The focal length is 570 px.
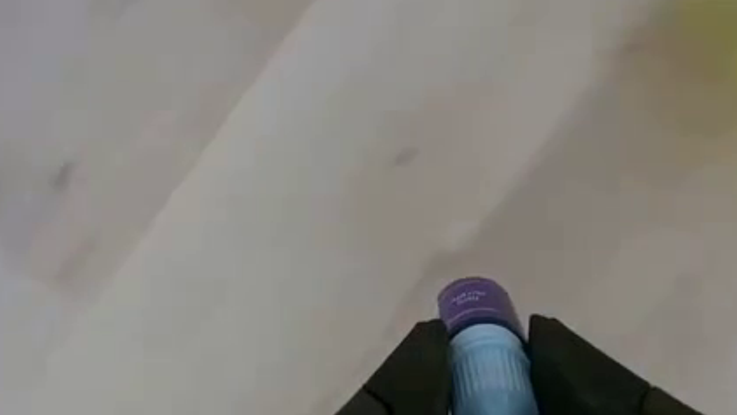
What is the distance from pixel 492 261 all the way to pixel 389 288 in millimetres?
39

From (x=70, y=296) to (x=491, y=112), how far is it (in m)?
0.161

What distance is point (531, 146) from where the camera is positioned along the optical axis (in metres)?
0.195

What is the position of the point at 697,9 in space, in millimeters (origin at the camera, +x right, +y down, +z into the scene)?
(113, -68, 185)

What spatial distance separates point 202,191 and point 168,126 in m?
0.024

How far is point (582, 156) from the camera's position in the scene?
0.638 ft

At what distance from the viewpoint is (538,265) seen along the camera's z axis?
0.659 feet

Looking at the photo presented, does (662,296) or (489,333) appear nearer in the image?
(489,333)

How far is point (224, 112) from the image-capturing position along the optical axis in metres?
0.197

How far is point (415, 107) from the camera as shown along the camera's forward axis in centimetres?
19.4

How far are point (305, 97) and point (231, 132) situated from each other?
0.027 m

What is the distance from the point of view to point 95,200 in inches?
8.00

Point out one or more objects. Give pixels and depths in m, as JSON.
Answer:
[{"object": "small whitish food coloring bottle", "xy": [480, 373], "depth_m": 0.084}, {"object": "purple cap", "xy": [471, 303], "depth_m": 0.102}]

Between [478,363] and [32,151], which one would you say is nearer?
[478,363]

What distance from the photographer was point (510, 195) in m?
0.198

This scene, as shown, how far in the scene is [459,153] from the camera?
196 mm

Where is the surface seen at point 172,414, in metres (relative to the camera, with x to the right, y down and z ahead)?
(-0.072, 0.077, 0.215)

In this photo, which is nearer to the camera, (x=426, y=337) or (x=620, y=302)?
(x=426, y=337)
